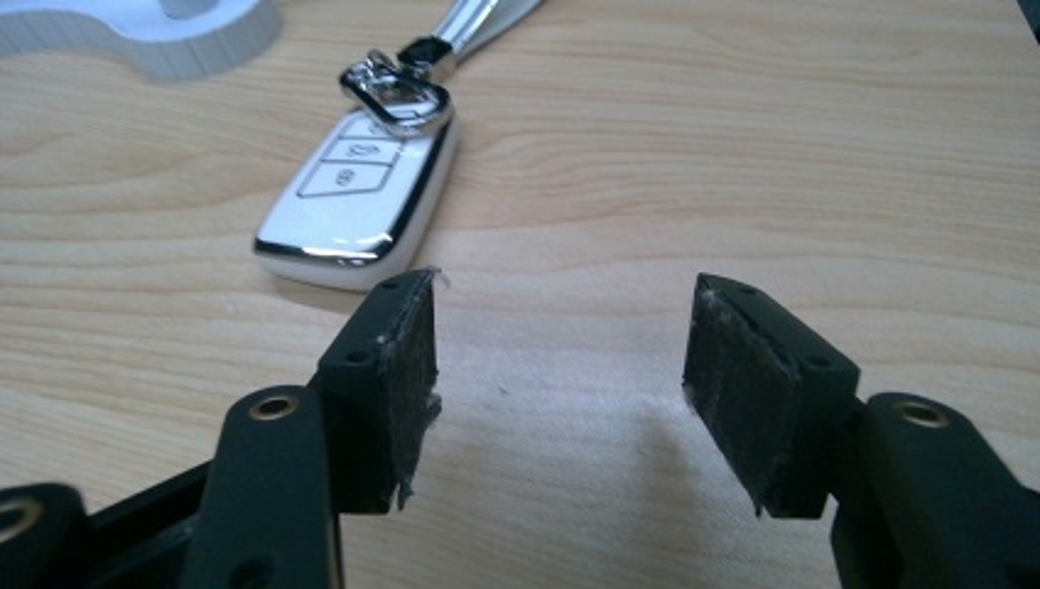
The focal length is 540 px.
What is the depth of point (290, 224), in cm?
13.5
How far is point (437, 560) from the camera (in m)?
0.10
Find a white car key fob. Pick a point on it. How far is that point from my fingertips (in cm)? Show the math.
Where the fingertips would meet: pixel (561, 325), depth ≈ 11.2 cm
White car key fob: pixel (342, 231), depth ≈ 13.2 cm
Forward = object depth - fingertip depth = 13.2 - 11.2 = 2.0 cm
Right of the fingertips ≈ -5.2 cm
Down from the fingertips ≈ -2.2 cm
Distance = sqrt(forward^2 + right^2 + down^2) = sqrt(2.0^2 + (-5.2)^2 + (-2.2)^2) = 6.0 cm
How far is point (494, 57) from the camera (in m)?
0.20
